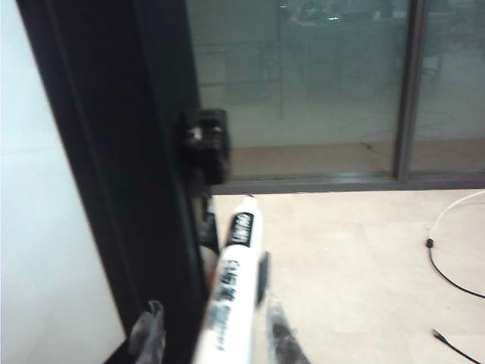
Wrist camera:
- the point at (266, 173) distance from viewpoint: 71.5in
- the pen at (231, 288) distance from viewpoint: 4.2in
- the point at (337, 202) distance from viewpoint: 69.7in
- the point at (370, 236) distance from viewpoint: 59.2in
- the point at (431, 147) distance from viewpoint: 67.1in
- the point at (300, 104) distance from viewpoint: 64.6in
